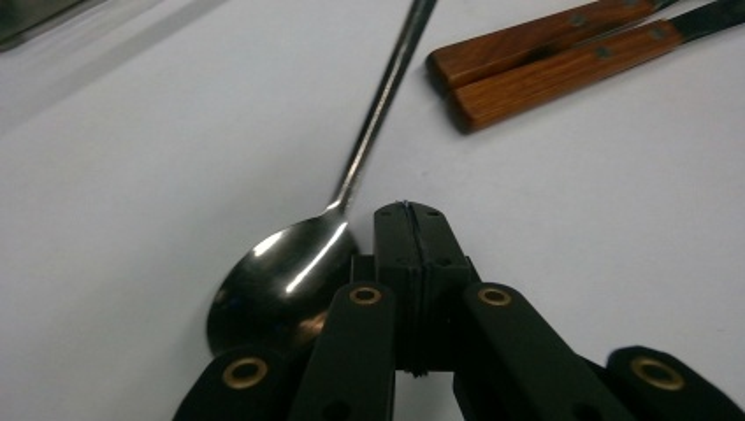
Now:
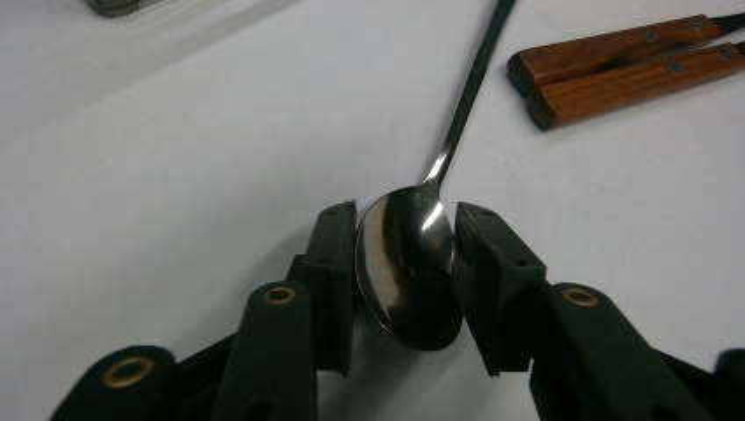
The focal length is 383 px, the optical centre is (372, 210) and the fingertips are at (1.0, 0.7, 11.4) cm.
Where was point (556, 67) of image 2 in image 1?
[473, 65]
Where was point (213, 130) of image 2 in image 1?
[109, 169]
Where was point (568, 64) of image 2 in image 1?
[486, 60]
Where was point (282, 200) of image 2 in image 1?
[182, 240]
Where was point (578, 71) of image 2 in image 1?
[498, 66]
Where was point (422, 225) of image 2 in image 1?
[321, 253]
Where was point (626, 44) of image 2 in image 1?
[550, 32]
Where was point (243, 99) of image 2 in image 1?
[140, 131]
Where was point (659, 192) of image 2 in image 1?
[589, 190]
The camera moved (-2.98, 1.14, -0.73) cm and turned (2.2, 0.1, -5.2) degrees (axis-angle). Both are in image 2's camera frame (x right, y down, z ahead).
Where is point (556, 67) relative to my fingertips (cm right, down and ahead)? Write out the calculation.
In image 1: (473, 65)
Lens distortion: small
With the camera's turn undone = (473, 65) rotated by (-2.2, -0.1, 5.2) degrees = (483, 91)
Parallax in x = 483 - 556 = -73 px
Pixels from centre = 483 - 372 = 111 px
Depth = (focal length * move right - pixels from centre * move ahead) / parallax = (383 * (-2.98) - 111 * (-0.73)) / (-73) = (-1141.34 - (-81.03)) / (-73) = -1060.31 / (-73) = 14.5 cm
Right of the camera = (x - centre x) * depth / focal length = (556 - 372) * 14.5 / 383 = 7.0 cm
Down from the camera = (y - centre y) * depth / focal length = (67 - 210) * 14.5 / 383 = -5.4 cm
Offset = (right, down, depth) - fingertips = (7.0, -5.4, 14.5) - (1.0, 0.7, 11.4) = (6.0, -6.1, 3.1) cm
Would the fingertips close on that exact spot? no
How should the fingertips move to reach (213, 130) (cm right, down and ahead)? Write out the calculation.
In image 1: (109, 169)
Lens distortion: small
With the camera's turn undone = (109, 169) rotated by (-2.2, -0.1, 5.2) degrees = (113, 160)
Parallax in x = 113 - 213 = -100 px
Pixels from centre = 113 - 372 = -259 px
Depth = (focal length * move right - pixels from centre * move ahead) / parallax = (383 * (-2.98) - (-259) * (-0.73)) / (-100) = (-1141.34 - 189.07) / (-100) = -1330.41 / (-100) = 13.3 cm
Right of the camera = (x - centre x) * depth / focal length = (213 - 372) * 13.3 / 383 = -5.5 cm
Down from the camera = (y - centre y) * depth / focal length = (130 - 210) * 13.3 / 383 = -2.8 cm
Offset = (right, down, depth) - fingertips = (-5.5, -2.8, 13.3) - (1.0, 0.7, 11.4) = (-6.5, -3.5, 1.9) cm
Would the fingertips close on that exact spot? no
